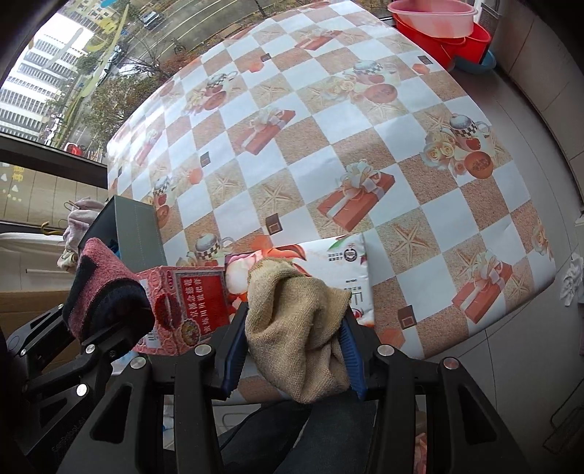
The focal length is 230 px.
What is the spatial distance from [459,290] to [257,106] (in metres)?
0.405

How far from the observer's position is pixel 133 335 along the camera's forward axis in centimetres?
10.0

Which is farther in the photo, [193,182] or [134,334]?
[193,182]

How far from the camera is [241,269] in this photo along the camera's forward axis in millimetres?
234

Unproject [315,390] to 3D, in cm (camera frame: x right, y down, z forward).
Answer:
(0.9, 6.3, 8.6)

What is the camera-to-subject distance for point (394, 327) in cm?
23.8

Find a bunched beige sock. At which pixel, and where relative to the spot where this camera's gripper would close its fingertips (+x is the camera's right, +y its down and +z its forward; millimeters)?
(295, 328), offset (-1, -5, -43)

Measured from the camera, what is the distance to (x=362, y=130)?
0.267 meters

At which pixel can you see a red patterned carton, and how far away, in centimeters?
(190, 310), 18.2 centimeters

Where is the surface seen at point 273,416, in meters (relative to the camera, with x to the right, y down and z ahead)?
(-0.047, 0.385, 0.413)

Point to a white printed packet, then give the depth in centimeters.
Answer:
(343, 263), 20.4 centimeters

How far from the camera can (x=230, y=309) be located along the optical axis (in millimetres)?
234

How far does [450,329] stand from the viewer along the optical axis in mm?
213

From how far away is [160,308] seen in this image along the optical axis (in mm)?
160

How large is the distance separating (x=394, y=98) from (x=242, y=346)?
14.07 inches

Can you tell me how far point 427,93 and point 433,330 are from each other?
339mm

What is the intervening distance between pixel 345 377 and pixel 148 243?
36.4cm

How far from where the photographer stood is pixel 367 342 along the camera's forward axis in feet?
0.270

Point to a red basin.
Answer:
(460,43)

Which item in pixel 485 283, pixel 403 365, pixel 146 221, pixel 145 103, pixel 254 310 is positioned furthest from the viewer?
pixel 145 103

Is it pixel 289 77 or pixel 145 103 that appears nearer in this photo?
pixel 289 77
